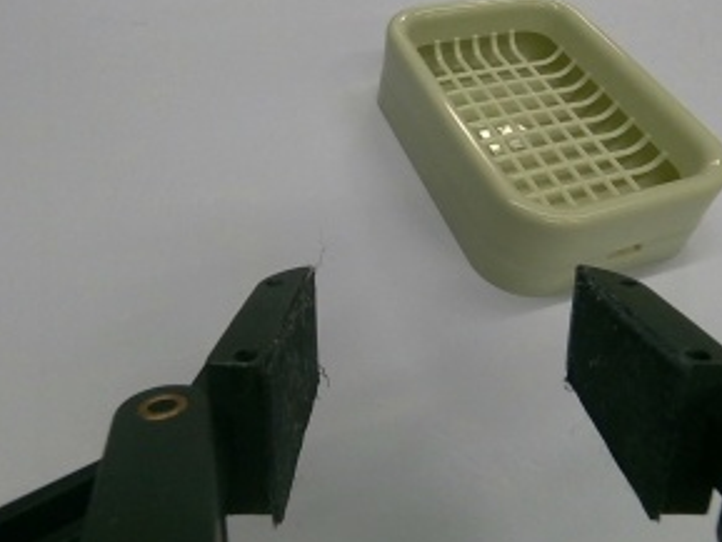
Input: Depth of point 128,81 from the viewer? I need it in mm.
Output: That's 231 millimetres.
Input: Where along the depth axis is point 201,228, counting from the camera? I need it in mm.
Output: Maybe 184 millimetres.
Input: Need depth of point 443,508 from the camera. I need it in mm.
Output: It's roughly 133 millimetres from the lens.
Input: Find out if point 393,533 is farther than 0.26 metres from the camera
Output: No
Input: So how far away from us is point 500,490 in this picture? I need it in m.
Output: The camera is 0.136 metres from point 500,490.
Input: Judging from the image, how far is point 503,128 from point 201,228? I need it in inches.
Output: Close to 4.4 inches.
